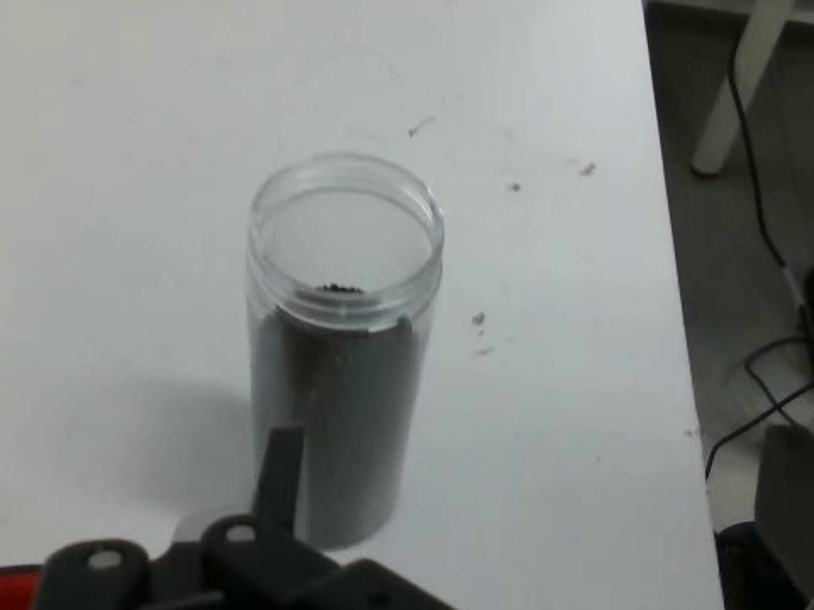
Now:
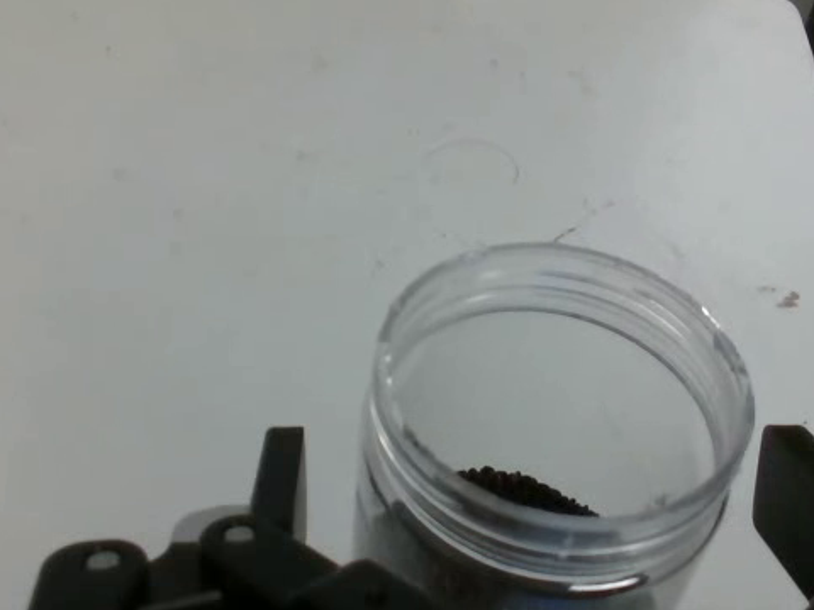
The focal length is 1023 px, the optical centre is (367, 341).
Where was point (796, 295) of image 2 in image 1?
[593, 166]
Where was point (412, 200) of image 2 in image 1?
[307, 98]
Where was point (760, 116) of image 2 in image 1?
[584, 19]
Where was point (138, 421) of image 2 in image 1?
[105, 273]
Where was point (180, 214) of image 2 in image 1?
[124, 113]
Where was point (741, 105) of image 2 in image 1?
[571, 10]
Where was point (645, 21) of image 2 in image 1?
out of view
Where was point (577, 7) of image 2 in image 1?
out of view
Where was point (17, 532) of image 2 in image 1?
[26, 351]
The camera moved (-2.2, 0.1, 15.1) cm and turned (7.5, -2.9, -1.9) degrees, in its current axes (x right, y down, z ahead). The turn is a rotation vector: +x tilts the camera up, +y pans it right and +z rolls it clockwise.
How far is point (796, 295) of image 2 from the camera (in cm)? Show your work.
Match in image 1: (593, 166)
Lens distortion: small
With the camera's turn undone = (593, 166) rotated by (-7.5, 2.9, 1.9) degrees = (648, 309)
Parallax in x = 648 - 796 = -148 px
Pixels from centre = 648 - 367 = 281 px
Depth = (focal length * move right - pixels from centre * move ahead) / parallax = (1023 * (-2.2) - 281 * 15.1) / (-148) = (-2250.6 - 4243.1) / (-148) = -6493.7 / (-148) = 43.9 cm
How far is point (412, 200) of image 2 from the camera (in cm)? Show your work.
Match in image 1: (307, 98)
Lens distortion: small
With the camera's turn undone = (307, 98) rotated by (-7.5, 2.9, 1.9) degrees = (365, 235)
Parallax in x = 365 - 412 = -47 px
Pixels from centre = 365 - 367 = -2 px
Depth = (focal length * move right - pixels from centre * move ahead) / parallax = (1023 * (-2.2) - (-2) * 15.1) / (-47) = (-2250.6 - (-30.2)) / (-47) = -2220.4 / (-47) = 47.2 cm
